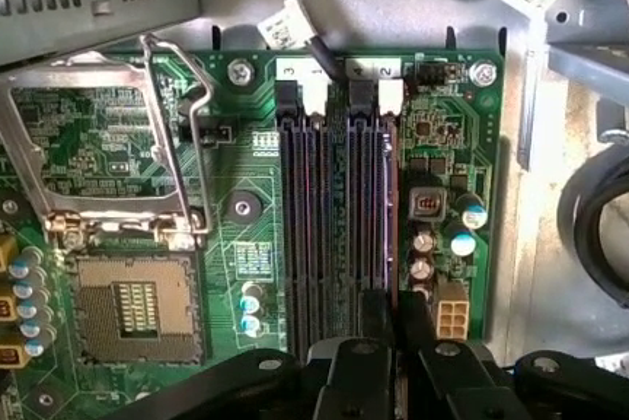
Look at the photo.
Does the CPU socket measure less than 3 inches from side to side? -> Yes
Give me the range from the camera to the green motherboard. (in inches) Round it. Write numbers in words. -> Seven inches
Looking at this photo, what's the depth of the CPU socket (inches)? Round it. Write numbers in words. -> Eight inches
